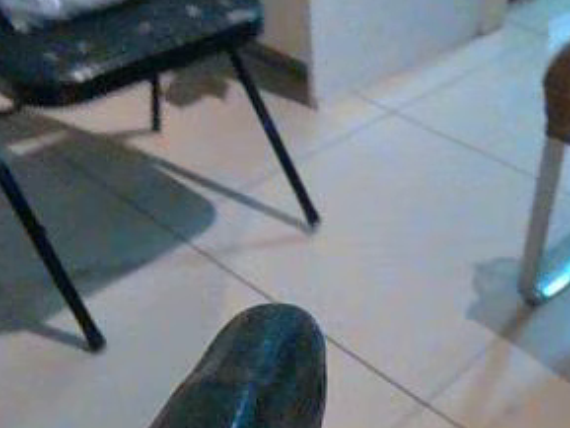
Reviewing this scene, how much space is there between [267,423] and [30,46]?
0.99 m

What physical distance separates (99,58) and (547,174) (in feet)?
1.76

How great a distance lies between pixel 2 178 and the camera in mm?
1036

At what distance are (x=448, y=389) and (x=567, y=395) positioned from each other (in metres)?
0.15

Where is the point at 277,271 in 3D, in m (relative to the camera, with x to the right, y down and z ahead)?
(-0.009, 0.083, 1.177)

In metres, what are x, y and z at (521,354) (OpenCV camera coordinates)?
(0.306, 0.182, 1.008)

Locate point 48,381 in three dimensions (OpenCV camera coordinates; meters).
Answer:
(-0.288, 0.209, 1.043)

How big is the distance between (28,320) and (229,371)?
1113 mm

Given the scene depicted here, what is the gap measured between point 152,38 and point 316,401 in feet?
3.11

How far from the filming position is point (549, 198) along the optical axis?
97.8 cm

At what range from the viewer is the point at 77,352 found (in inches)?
42.55

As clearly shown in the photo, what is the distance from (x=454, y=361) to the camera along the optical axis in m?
1.01

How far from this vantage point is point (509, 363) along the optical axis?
99.8 centimetres

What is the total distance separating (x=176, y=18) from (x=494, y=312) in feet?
1.82

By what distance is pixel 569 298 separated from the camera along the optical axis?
3.543ft

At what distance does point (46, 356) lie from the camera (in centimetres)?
107.8

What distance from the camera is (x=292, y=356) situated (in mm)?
87

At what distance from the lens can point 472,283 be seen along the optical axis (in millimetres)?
1122
